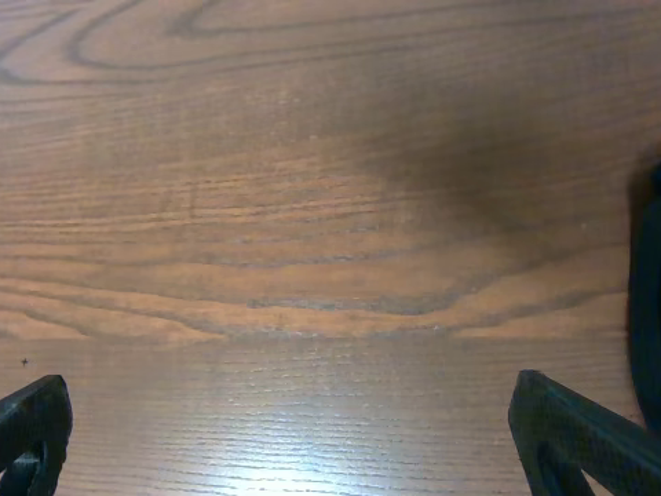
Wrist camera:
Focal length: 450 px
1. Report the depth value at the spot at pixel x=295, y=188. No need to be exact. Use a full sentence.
The distance from the camera to the spot at pixel x=295, y=188 is 30 cm.
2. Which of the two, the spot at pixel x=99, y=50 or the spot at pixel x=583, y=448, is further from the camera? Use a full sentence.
Of the spot at pixel x=99, y=50 and the spot at pixel x=583, y=448, the one sitting further away is the spot at pixel x=99, y=50.
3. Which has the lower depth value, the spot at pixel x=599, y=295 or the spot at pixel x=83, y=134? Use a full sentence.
The nearer to the camera, of the spot at pixel x=599, y=295 and the spot at pixel x=83, y=134, is the spot at pixel x=599, y=295.
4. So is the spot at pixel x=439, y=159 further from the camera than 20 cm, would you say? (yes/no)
Yes.
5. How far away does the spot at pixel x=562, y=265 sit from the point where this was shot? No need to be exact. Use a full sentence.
Relative to the camera, the spot at pixel x=562, y=265 sits at a depth of 26 cm.
